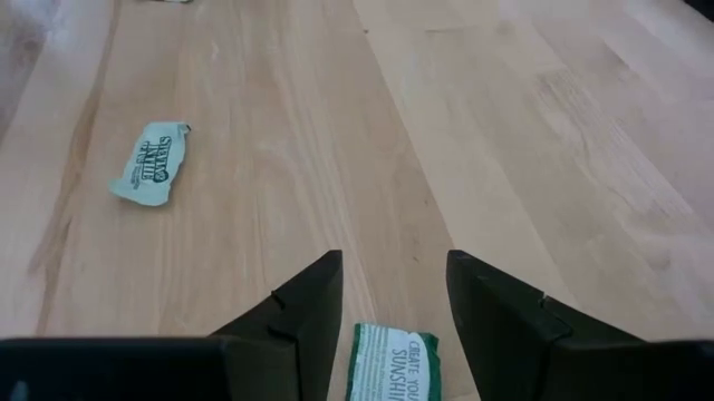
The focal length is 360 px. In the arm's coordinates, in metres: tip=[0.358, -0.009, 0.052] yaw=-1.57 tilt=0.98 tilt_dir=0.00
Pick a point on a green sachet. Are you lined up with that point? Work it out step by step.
Green sachet: pixel (393, 362)
Going straight down, the gripper lands at: (382, 323)
Error right in the picture: about 0.004 m
Error up in the picture: about -0.016 m
Picture right, in the arm's axes = (cos(yaw), sin(yaw)) = (cos(-1.57), sin(-1.57)) = (0.001, -1.000)
Picture up, in the arm's axes = (-sin(yaw), cos(yaw)) = (1.000, 0.001)
Move = error right * picture right + error up * picture up = 0.004 * (0.001, -1.000) + (-0.016) * (1.000, 0.001) = (-0.016, -0.004) m
Goal = tip + move = (0.358, -0.009) + (-0.016, -0.004) = (0.342, -0.013) m
Distance to move = sqrt((-0.016)^2 + (-0.004)^2) = 0.016 m
Lined up (within 0.02 m)? 0.016 < 0.02, so yes
